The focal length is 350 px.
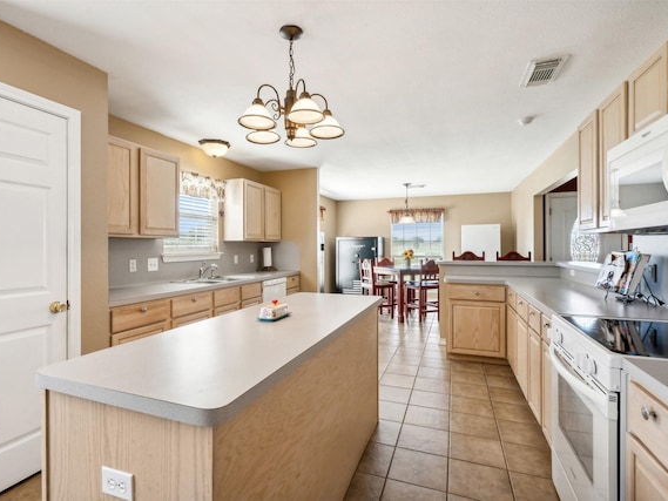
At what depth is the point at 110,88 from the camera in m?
2.55

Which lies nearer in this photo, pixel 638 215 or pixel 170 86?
pixel 638 215

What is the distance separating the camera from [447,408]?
274cm

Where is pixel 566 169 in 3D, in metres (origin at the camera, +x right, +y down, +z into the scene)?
(2.57, -0.90, 4.01)

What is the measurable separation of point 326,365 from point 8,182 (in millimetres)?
1917

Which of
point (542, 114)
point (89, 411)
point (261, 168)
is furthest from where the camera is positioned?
point (261, 168)

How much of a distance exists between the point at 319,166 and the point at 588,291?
3.55 m

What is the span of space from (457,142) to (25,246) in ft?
13.1

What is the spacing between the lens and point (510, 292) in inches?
136

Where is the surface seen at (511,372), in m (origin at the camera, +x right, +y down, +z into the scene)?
(1.73, 1.20, 3.52)

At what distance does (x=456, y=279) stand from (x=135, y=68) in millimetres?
3386

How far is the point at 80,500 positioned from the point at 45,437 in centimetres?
21

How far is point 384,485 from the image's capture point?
6.09ft

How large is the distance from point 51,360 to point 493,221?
8.06 m

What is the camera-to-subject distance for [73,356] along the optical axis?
208 cm

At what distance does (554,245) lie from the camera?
564 centimetres

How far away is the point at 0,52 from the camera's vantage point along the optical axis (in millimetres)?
1775

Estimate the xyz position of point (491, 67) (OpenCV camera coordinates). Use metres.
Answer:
(1.04, -1.21, 2.37)

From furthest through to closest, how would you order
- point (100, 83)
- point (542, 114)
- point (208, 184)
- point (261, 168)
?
point (261, 168)
point (208, 184)
point (542, 114)
point (100, 83)

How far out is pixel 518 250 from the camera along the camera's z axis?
7.11m

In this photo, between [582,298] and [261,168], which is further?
[261,168]

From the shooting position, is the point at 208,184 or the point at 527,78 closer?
the point at 527,78

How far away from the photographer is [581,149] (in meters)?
2.72
